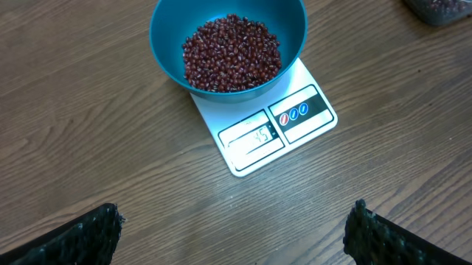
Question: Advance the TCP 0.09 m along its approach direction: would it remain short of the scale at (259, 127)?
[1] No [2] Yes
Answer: 2

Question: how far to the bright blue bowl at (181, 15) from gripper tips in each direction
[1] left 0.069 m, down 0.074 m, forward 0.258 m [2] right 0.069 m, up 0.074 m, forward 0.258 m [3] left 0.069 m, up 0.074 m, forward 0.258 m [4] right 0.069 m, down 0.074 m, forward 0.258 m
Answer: 3

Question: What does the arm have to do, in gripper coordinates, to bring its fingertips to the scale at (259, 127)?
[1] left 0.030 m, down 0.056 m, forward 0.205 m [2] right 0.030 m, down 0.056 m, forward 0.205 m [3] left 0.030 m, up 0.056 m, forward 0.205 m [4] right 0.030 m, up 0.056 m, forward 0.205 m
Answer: 2

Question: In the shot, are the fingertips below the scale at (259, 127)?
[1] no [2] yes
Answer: 2

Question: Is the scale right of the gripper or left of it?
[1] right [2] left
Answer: 1

